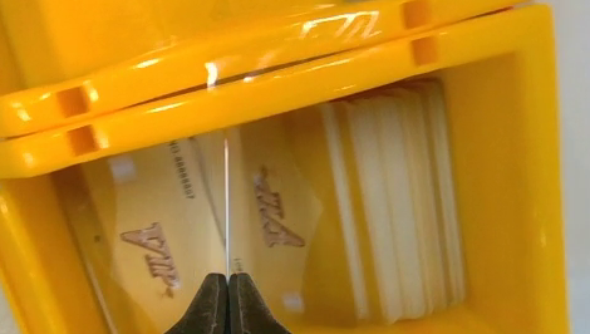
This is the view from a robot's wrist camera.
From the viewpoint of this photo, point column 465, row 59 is 147mm away.
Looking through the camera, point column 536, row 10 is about 150mm away.
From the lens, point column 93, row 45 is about 199mm away.
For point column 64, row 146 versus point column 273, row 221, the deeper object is point column 273, row 221.
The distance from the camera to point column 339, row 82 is 141mm.
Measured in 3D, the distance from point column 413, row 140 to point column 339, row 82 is 63mm.
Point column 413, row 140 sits 195mm from the camera.
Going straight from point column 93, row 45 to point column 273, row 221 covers 93mm.
